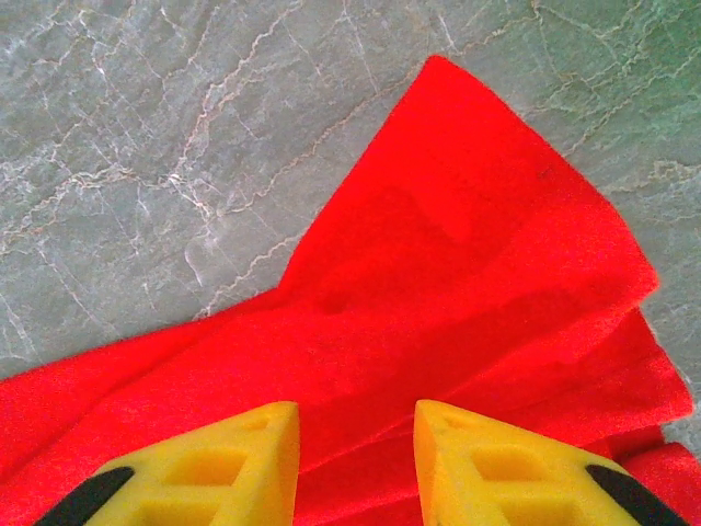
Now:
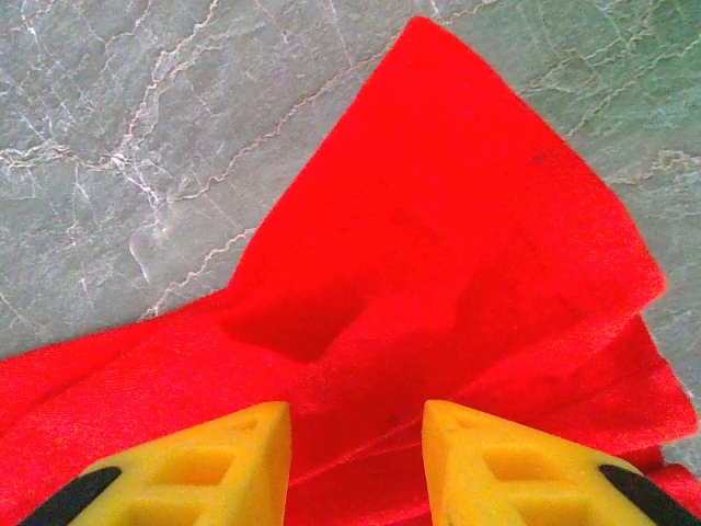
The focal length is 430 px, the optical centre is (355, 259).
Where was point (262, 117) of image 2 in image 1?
[299, 140]
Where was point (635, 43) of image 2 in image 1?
[630, 66]
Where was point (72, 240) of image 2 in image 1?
[136, 250]
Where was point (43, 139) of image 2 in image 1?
[110, 163]
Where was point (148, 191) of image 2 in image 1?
[200, 206]
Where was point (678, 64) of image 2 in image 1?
[670, 83]
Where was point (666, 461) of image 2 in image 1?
[666, 440]
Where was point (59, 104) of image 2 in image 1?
[124, 133]
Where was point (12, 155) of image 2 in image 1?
[84, 177]
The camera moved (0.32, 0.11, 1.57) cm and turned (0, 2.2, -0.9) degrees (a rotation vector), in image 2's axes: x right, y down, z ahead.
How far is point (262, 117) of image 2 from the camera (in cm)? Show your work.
In image 1: (299, 140)
Lens distortion: small
Corrected for the turn = (299, 140) rotated by (0, -2.2, 0.9) degrees = (284, 138)
Shift in x = 284 - 262 = 22 px
Pixels from centre = 284 - 355 = -71 px
Depth = (focal length × move right - pixels from centre × move ahead) / shift = (430 × 0.32 - (-71) × 1.57) / 22 = (137.6 - (-111.47)) / 22 = 249.07 / 22 = 11.3 cm
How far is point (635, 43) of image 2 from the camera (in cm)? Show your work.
In image 1: (630, 66)
Lens distortion: small
Corrected for the turn = (630, 66) rotated by (0, -2.2, 0.9) degrees = (610, 75)
Shift in y = 75 - 43 = 32 px
Pixels from centre = 75 - 259 = -184 px
Depth = (focal length × move down - pixels from centre × move ahead) / shift = (430 × 0.11 - (-184) × 1.57) / 32 = (47.3 - (-288.88)) / 32 = 336.18 / 32 = 10.5 cm
